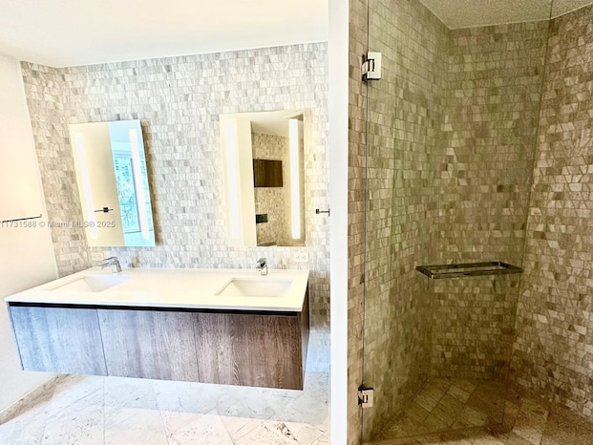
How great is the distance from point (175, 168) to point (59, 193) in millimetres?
983

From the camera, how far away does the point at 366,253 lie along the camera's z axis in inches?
58.1

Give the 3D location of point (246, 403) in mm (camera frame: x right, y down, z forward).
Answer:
(-362, 1323, 2026)

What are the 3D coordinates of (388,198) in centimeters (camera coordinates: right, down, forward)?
(51, -13, 154)

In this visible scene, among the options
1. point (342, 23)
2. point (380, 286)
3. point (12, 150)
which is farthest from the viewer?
point (12, 150)

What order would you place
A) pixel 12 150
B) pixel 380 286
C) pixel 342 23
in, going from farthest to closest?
1. pixel 12 150
2. pixel 380 286
3. pixel 342 23

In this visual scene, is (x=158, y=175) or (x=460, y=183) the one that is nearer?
(x=460, y=183)

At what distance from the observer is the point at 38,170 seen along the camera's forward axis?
2163mm

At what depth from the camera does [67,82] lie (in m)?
2.19

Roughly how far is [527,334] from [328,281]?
1.44 meters

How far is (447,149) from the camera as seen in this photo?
177 cm

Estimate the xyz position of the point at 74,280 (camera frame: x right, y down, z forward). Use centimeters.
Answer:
(-172, 45, 216)

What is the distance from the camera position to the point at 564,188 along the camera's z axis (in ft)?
5.68

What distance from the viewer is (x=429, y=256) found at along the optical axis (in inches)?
71.5

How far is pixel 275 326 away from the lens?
1.61m

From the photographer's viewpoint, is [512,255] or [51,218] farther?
[51,218]

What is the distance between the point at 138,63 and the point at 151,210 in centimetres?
111

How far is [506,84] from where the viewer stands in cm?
169

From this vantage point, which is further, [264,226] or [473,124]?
[264,226]

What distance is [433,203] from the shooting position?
1.79m

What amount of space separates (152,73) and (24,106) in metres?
0.96

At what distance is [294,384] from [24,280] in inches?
83.0

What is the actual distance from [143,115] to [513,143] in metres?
2.61
